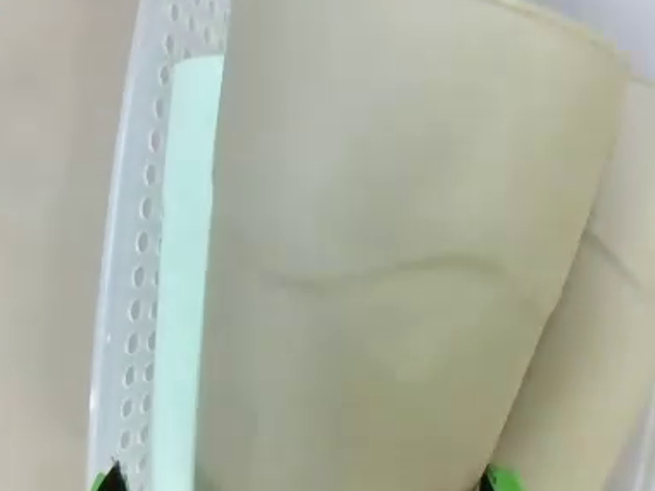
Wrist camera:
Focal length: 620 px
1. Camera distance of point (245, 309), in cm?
11.7 centimeters
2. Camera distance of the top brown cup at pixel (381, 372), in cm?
10.9 centimeters
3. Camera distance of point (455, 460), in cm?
11.8 centimeters
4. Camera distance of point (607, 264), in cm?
14.3 centimeters
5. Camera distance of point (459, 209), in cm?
10.0 centimeters
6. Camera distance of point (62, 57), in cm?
31.3 centimeters
